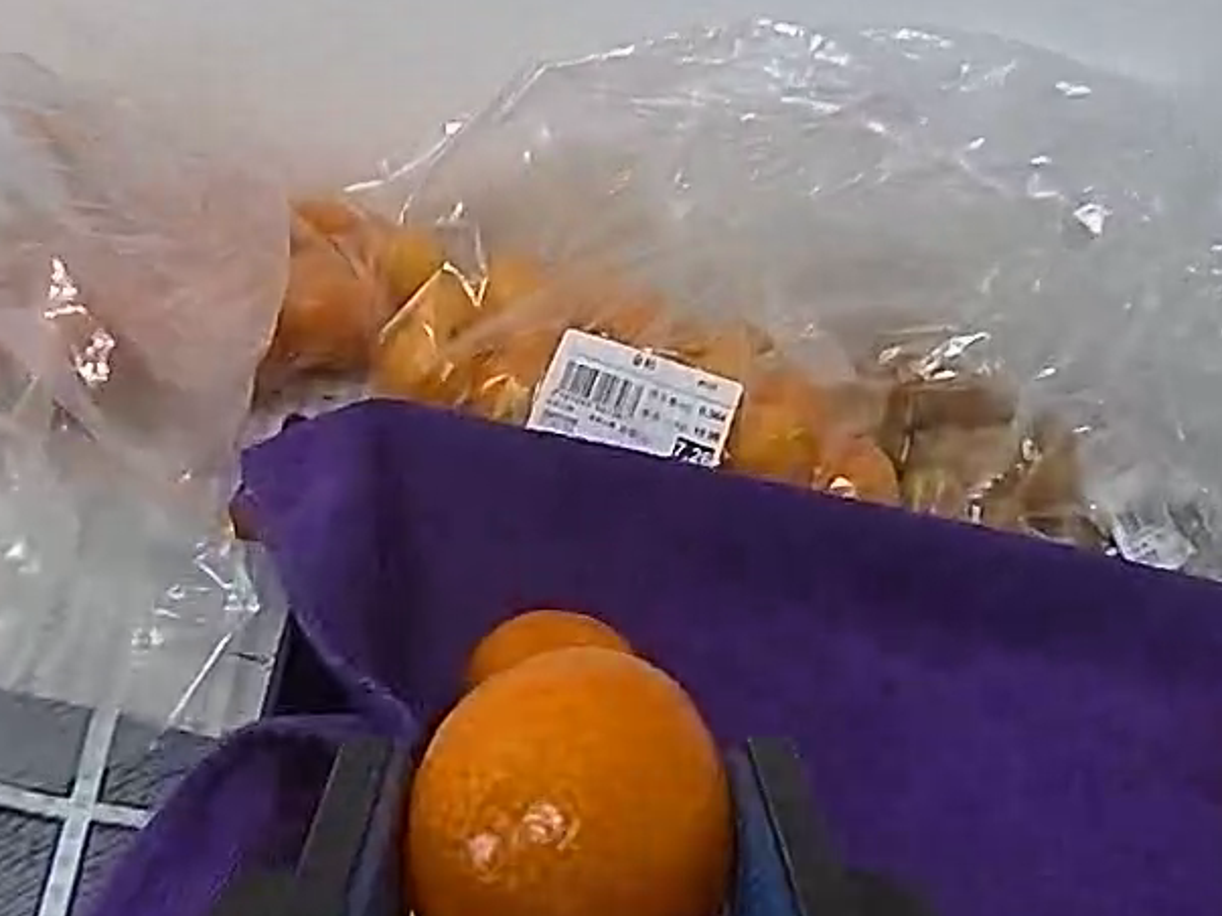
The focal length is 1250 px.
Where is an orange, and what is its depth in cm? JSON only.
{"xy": [568, 833], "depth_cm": 10.1}
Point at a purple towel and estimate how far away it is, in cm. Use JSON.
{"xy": [991, 669], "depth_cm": 33.8}
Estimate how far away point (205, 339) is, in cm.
30.9
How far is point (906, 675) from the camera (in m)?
0.33
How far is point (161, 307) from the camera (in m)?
0.31
